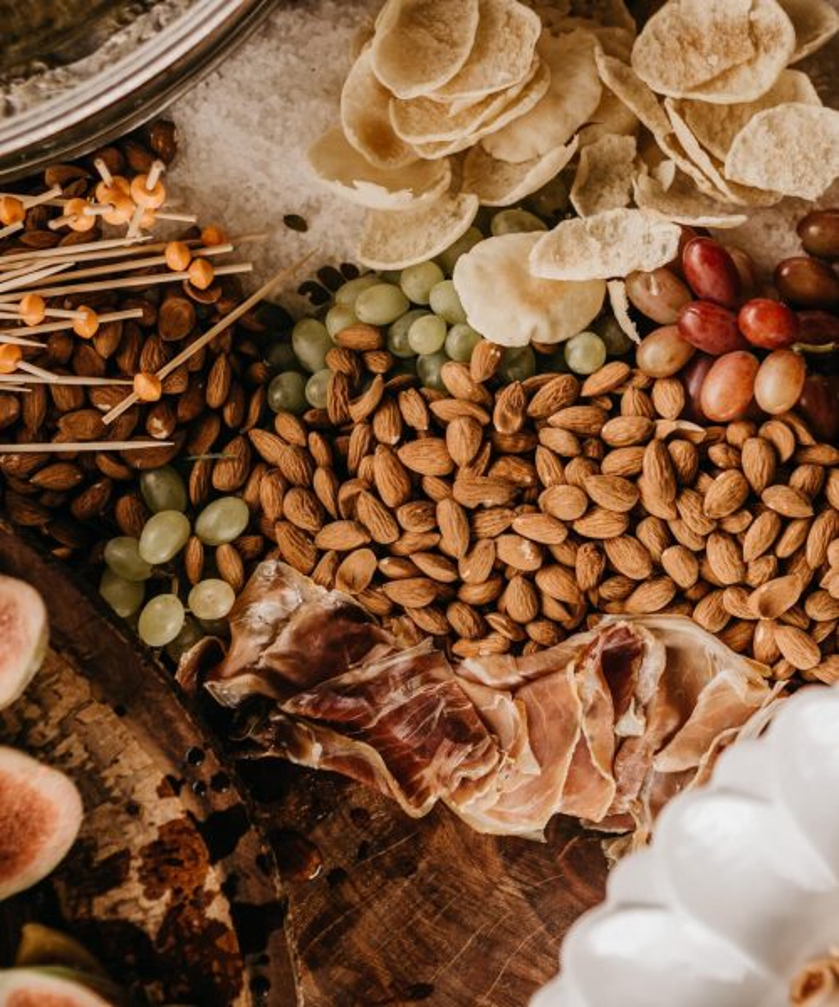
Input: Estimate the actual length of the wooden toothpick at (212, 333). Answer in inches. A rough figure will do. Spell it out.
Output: four inches
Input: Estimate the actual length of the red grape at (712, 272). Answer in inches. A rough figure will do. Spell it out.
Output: one inch
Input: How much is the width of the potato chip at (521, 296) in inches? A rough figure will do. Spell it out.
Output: two inches
